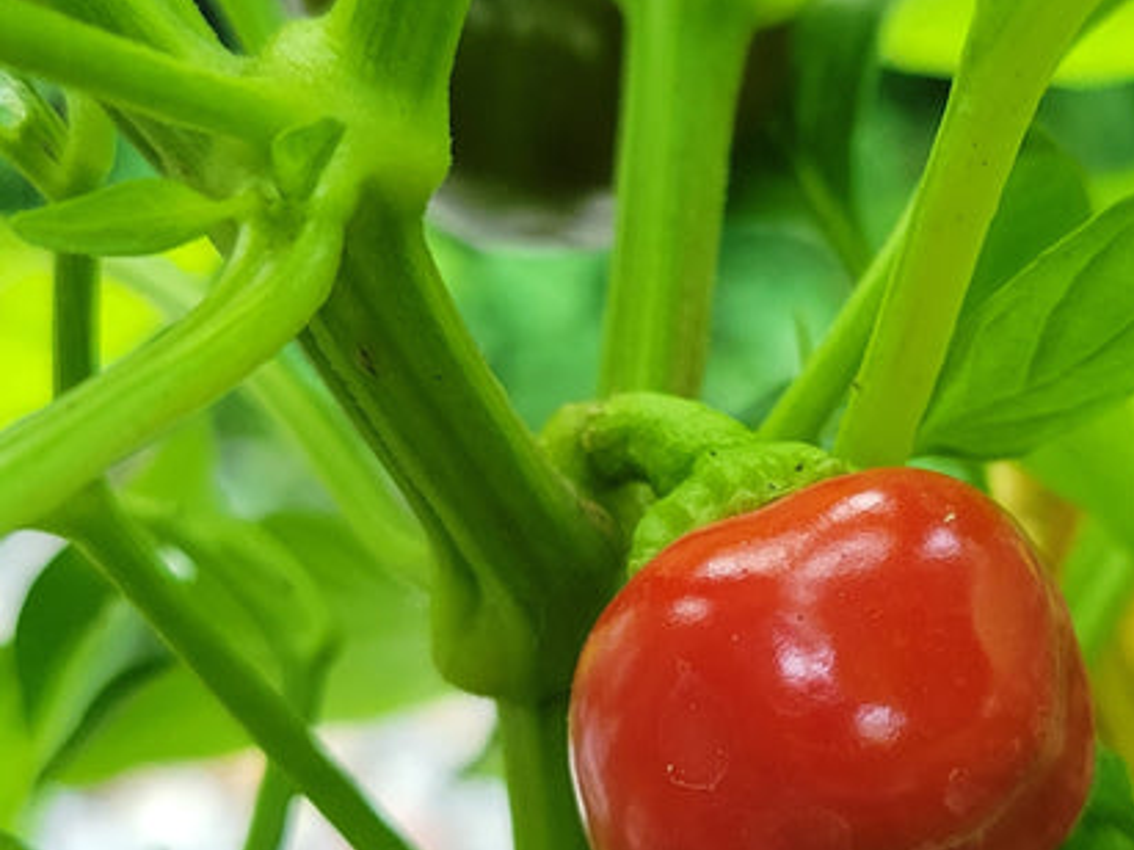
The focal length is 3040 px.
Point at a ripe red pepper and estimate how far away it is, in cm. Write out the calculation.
Location: (831, 718)
Opposite edges: (589, 834), (1063, 608)
Apparent span = √((1063 − 589)² + (834 − 608)²) = 525 px
True span ≈ 2.8 cm
Depth = focal length × true span ÷ apparent span = 3040 × 2.8 ÷ 525 = 16.2 cm
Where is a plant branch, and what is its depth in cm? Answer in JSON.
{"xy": [288, 743], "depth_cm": 19.8}
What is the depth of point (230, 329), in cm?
15.0
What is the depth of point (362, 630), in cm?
28.1
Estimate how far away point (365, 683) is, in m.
0.292
